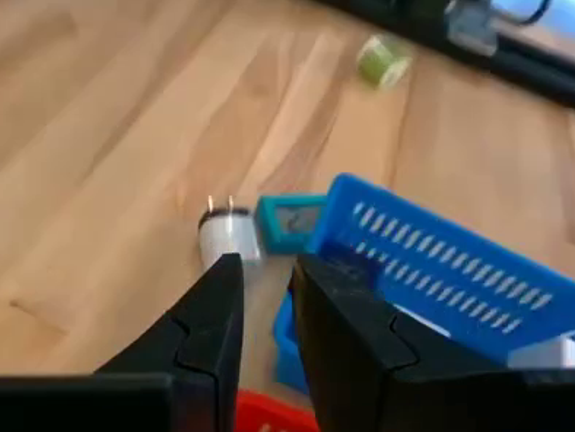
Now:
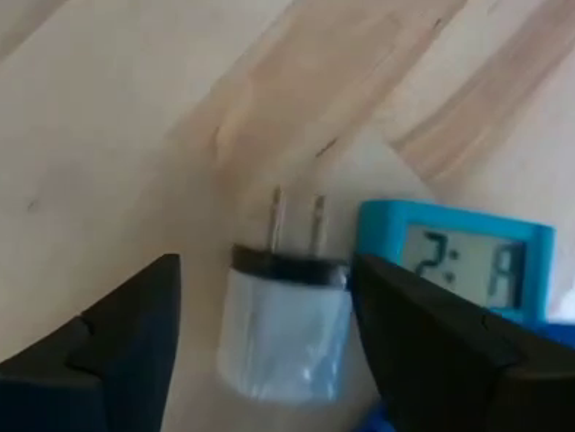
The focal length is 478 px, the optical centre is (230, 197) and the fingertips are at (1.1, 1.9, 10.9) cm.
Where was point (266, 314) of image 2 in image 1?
[212, 231]
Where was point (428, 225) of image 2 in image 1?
[285, 205]
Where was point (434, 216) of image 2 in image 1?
[286, 201]
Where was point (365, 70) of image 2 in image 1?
[238, 158]
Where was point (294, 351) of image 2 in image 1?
[228, 242]
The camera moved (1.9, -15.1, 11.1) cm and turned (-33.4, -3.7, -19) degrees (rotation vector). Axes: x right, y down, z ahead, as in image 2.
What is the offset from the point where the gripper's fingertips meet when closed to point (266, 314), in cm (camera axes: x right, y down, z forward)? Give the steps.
Match in image 1: (212, 231)
Lens distortion: small
With the camera's turn undone = (212, 231) rotated by (33.4, 3.7, 19) degrees = (283, -69)
Disparity in y = -69 - 314 = -383 px
Pixels from centre = -69 - 197 = -266 px
Depth = (focal length * move down - pixels from centre * move ahead) / disparity = (478 * (-15.1) - (-266) * 11.1) / (-383) = (-7217.8 - (-2952.6)) / (-383) = -4265.2 / (-383) = 11.1 cm
Right of the camera = (x - centre x) * depth / focal length = (266 - 230) * 11.1 / 478 = 0.8 cm
Down from the camera = (y - centre y) * depth / focal length = (314 - 197) * 11.1 / 478 = 2.7 cm
Offset = (right, down, depth) - fingertips = (0.8, 2.7, 11.1) - (1.1, 1.9, 10.9) = (-0.3, 0.8, 0.2) cm
Between the fingers? yes
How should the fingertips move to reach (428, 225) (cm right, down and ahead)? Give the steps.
Match in image 1: (285, 205)
Lens distortion: small
With the camera's turn undone = (285, 205) rotated by (33.4, 3.7, 19) degrees = (375, -73)
Disparity in y = -73 - 225 = -298 px
Pixels from centre = -73 - 197 = -270 px
Depth = (focal length * move down - pixels from centre * move ahead) / disparity = (478 * (-15.1) - (-270) * 11.1) / (-298) = (-7217.8 - (-2997)) / (-298) = -4220.8 / (-298) = 14.2 cm
Right of the camera = (x - centre x) * depth / focal length = (428 - 230) * 14.2 / 478 = 5.9 cm
Down from the camera = (y - centre y) * depth / focal length = (225 - 197) * 14.2 / 478 = 0.8 cm
Offset = (right, down, depth) - fingertips = (5.9, 0.8, 14.2) - (1.1, 1.9, 10.9) = (4.8, -1.1, 3.3) cm
Between the fingers? no
